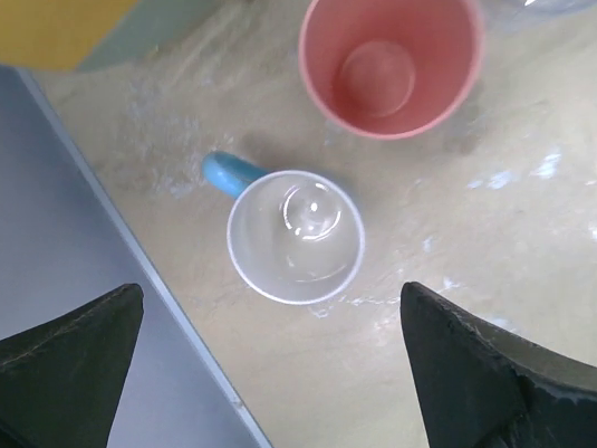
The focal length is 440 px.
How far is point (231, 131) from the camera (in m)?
0.357
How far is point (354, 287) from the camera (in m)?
0.368
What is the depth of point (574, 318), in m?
0.348
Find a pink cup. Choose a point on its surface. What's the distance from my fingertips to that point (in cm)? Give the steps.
Where the fingertips would meet: pixel (270, 293), depth ≈ 14.8 cm
Pink cup: pixel (392, 35), depth ≈ 30.8 cm
Ahead = object depth - fingertip depth = 30.8 - 14.8 = 16.0 cm
Right of the fingertips ≈ 7.8 cm
Down from the fingertips ≈ -15.7 cm
Straight-line distance = √(ahead² + right² + down²) = √(16.0² + 7.8² + (-15.7)²) = 23.7 cm
